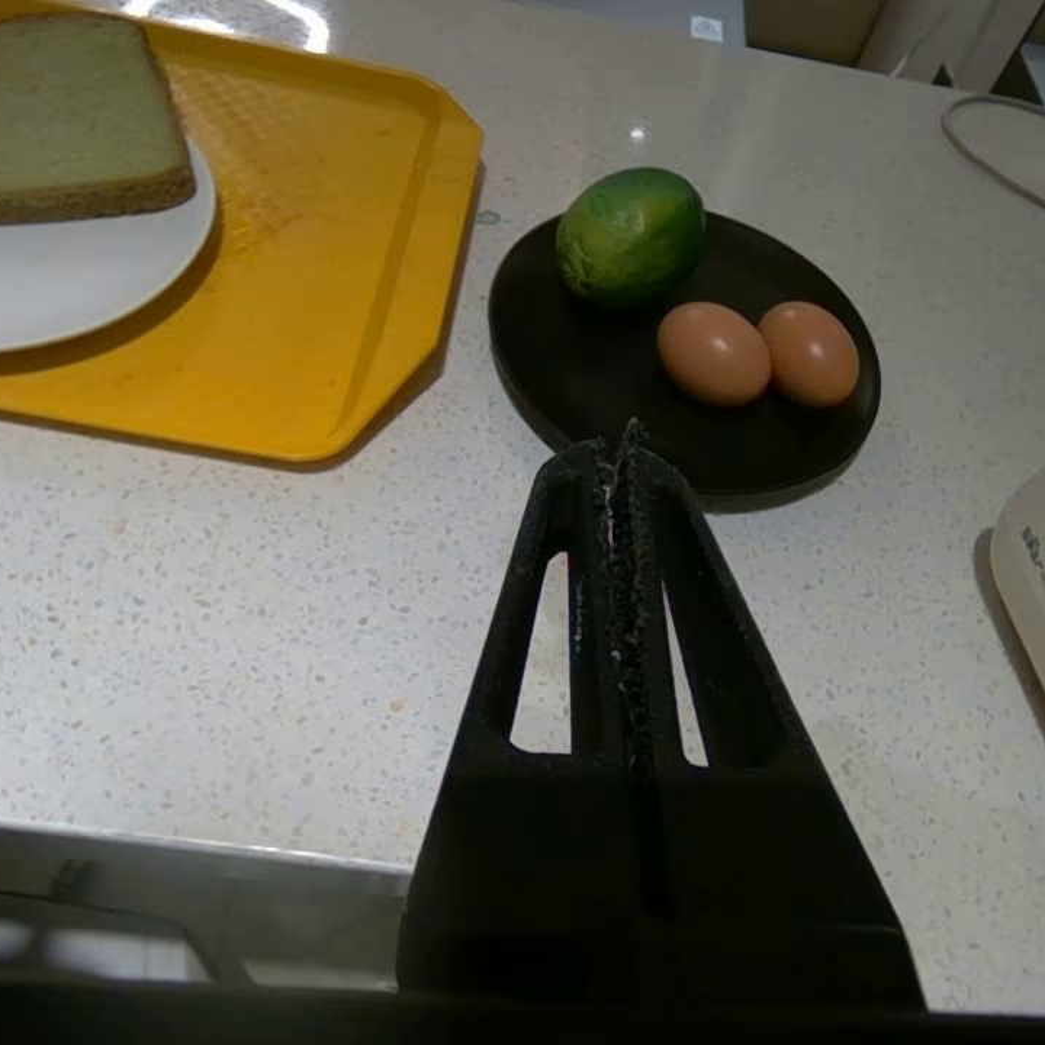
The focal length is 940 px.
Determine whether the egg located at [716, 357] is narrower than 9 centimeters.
Yes
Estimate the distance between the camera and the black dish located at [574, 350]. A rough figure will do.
About 47 centimeters
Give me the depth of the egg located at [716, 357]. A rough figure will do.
About 44 centimeters
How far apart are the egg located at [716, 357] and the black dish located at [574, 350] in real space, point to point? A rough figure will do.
About 7 centimeters
